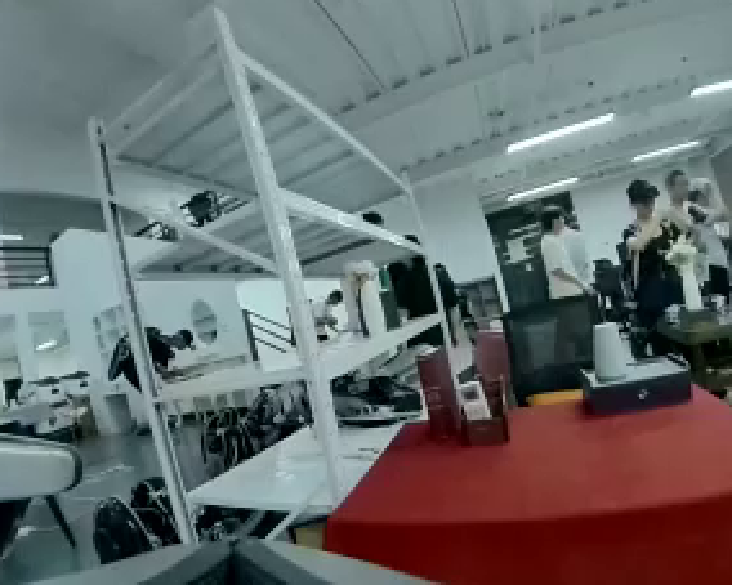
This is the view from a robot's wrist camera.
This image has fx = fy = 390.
Query: Range to the spot at 341,191? Tell me briefly.
Result: 2.33 m from the camera.
Query: Does the spot at 483,37 appear closer to the camera than the spot at 284,99 in this picture?
Result: no
Query: Depth estimate for the spot at 184,19, please. Tell me briefly.
Result: 1.68 m or so.
